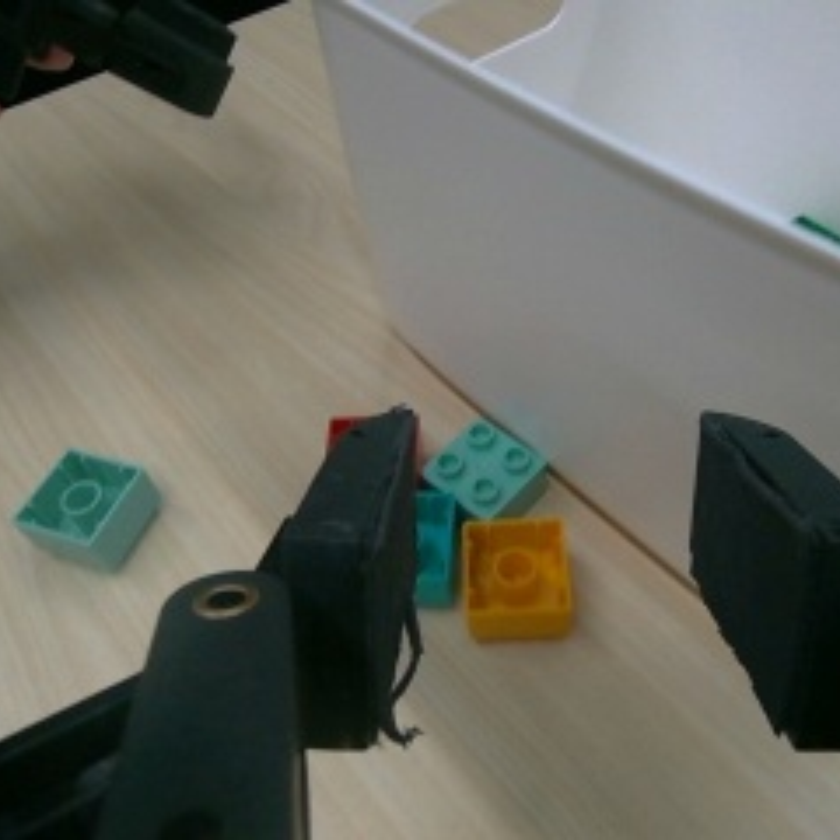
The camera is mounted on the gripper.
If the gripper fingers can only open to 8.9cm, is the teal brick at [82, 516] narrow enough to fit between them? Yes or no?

Yes.

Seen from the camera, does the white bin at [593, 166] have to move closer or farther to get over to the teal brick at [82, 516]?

farther

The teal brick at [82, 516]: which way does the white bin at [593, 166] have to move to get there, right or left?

left

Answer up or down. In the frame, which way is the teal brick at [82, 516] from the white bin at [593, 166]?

down

